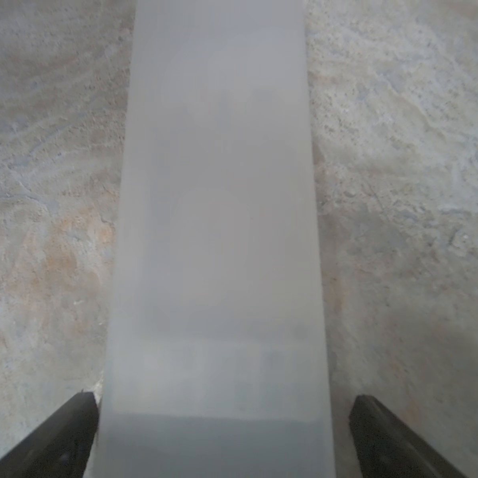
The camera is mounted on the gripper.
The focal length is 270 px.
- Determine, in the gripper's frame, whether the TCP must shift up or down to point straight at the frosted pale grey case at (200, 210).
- Up
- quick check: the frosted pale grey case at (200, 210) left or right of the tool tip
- Left
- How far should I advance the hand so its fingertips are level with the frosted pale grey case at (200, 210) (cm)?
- 4.2cm
